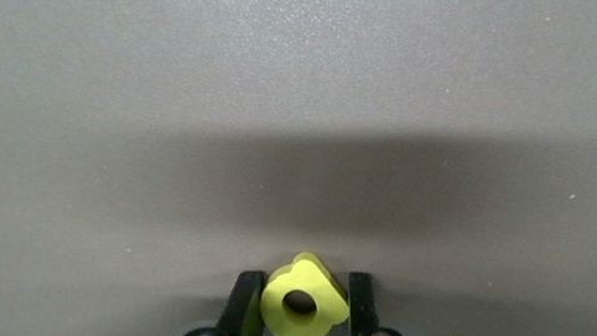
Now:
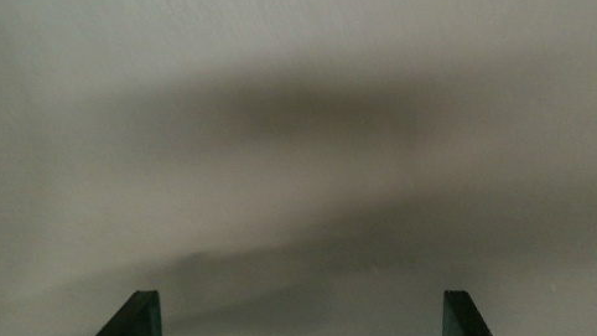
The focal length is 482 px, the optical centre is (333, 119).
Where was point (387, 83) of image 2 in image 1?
[130, 132]
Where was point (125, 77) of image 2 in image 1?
out of view
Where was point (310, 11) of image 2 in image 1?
[64, 31]
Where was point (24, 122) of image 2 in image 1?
out of view
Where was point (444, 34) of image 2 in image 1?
[205, 97]
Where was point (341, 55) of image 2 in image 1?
[87, 86]
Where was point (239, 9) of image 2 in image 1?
out of view
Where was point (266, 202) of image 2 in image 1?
out of view
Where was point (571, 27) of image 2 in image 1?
[354, 132]
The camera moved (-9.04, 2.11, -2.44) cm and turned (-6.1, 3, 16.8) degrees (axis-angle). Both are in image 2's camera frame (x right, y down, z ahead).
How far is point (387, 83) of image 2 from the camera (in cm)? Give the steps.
In image 1: (130, 132)
Lens distortion: small
Without the rotation = (130, 132) rotated by (6.1, -3, -16.8) degrees = (106, 144)
Parallax in x = 106 - 387 = -281 px
Pixels from centre = 106 - 333 = -227 px
Depth = (focal length * move right - pixels from centre * move ahead) / parallax = (482 * (-9.04) - (-227) * (-2.44)) / (-281) = (-4357.28 - 553.88) / (-281) = -4911.16 / (-281) = 17.5 cm
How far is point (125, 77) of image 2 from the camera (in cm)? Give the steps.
In image 1: out of view, so can't triangulate
Depth by eye ≈ 16.6 cm
